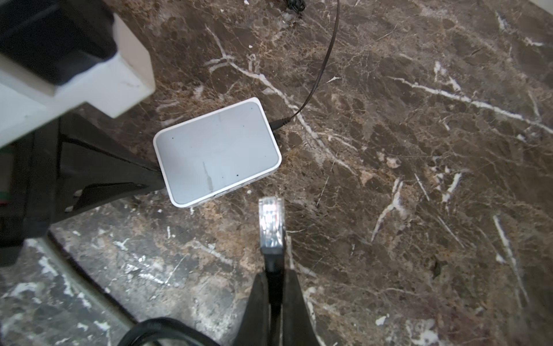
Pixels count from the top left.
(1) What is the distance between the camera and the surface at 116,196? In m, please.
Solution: 0.156 meters
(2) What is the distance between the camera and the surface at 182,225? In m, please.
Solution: 0.184 meters
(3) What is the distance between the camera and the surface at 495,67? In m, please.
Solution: 0.247 meters
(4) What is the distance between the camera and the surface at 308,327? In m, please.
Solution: 0.062 meters
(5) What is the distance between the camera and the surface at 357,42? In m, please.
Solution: 0.236 meters
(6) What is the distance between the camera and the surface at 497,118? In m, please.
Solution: 0.234 meters
